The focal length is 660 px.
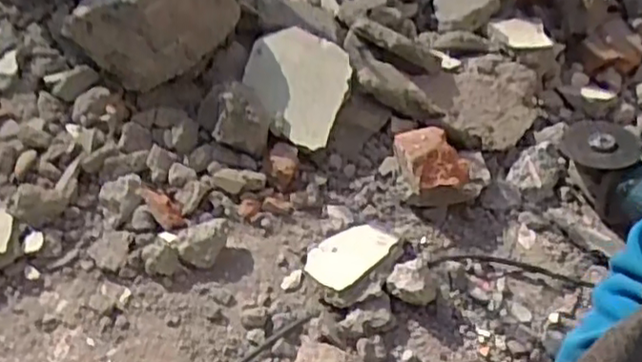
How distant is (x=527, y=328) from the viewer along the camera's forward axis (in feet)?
2.193

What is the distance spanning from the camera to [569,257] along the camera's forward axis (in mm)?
729

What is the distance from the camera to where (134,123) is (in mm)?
796

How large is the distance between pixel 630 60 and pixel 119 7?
2.297 feet

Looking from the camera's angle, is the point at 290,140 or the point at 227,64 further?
the point at 227,64

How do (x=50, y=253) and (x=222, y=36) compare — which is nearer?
(x=50, y=253)

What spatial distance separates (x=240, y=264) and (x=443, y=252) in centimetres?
22.1

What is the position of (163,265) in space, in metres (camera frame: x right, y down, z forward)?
(-0.165, 0.088, 0.695)

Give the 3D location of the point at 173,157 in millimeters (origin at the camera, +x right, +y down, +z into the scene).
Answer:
(-174, -27, 780)

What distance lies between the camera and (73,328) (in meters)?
0.659

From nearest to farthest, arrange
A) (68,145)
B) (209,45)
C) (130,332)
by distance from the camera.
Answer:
(130,332) < (68,145) < (209,45)

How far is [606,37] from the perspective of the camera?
959 mm

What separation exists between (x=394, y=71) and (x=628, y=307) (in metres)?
0.515

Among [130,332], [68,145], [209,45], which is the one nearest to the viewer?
[130,332]

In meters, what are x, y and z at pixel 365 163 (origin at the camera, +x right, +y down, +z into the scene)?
(0.054, -0.021, 0.800)

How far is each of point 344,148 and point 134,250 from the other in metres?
0.274

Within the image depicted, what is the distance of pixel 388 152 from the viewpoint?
32.26 inches

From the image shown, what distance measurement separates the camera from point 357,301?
652 mm

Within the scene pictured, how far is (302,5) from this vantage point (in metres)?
0.937

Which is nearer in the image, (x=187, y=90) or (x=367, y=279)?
(x=367, y=279)

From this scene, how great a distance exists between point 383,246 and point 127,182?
29.8cm

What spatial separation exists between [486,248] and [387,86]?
23.7cm

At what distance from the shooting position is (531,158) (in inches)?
31.55
